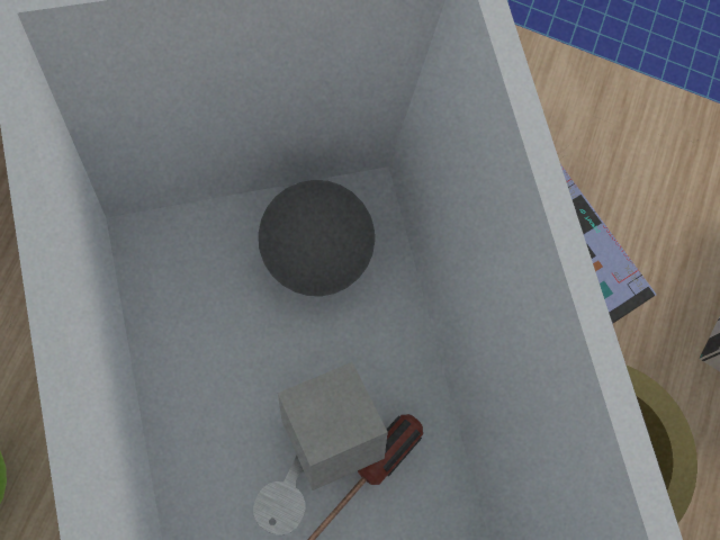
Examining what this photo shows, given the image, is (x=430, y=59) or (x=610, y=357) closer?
(x=610, y=357)

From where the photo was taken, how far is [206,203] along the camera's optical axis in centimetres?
55.8

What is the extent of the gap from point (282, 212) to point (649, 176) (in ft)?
0.839

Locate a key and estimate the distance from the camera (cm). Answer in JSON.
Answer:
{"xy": [280, 503], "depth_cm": 50.7}

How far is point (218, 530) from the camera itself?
0.502 m

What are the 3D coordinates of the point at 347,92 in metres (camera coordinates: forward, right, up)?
(0.469, -0.007, 0.091)

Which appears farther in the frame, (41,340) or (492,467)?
(492,467)

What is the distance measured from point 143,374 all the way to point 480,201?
22.8 cm

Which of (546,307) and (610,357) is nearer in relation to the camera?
(610,357)

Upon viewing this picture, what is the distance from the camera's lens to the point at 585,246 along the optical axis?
339 millimetres

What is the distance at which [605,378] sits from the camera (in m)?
0.325

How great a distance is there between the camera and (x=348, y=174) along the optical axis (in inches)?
22.60

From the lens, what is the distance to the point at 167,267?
0.543 m

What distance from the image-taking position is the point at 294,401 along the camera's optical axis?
475mm

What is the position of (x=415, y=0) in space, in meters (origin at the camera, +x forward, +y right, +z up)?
(0.401, 0.024, 0.118)

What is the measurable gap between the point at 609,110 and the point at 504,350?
0.849 ft

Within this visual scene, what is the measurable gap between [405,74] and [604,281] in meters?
0.174

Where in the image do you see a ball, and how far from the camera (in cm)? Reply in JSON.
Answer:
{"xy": [316, 237], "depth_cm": 49.1}

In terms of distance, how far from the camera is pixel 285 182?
22.18 inches

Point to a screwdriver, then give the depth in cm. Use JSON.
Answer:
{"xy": [377, 471], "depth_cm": 50.4}
